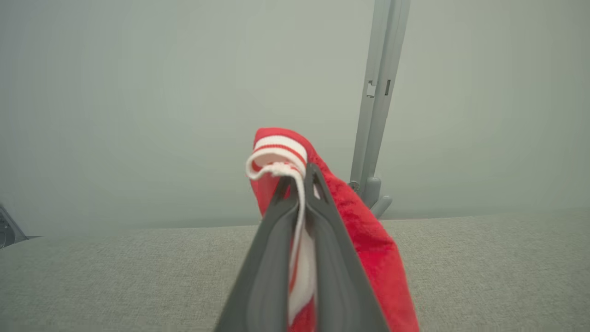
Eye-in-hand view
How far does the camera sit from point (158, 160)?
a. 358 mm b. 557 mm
b
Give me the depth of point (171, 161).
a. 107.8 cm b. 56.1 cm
b
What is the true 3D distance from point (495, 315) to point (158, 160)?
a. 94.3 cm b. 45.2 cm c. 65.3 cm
c
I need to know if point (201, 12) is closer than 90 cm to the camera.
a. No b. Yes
b
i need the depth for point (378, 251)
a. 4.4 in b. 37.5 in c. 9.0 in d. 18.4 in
a
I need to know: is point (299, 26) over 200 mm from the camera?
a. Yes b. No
a
